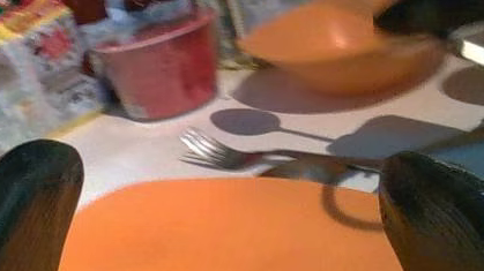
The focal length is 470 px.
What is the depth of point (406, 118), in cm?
33.0
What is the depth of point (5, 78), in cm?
45.1
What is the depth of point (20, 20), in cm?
47.4
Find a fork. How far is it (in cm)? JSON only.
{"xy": [209, 152], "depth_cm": 34.7}
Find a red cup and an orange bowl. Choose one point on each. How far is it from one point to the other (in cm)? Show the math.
Red cup: at (161, 74), depth ≈ 43.1 cm
Orange bowl: at (328, 43), depth ≈ 46.4 cm
Offset in the image plane ≈ 16.7 cm
Depth offset = 46.4 - 43.1 = 3.3 cm
Distance = √(offset in the image plane² + depth offset²) = √(16.7² + 3.3²) = 17.0 cm
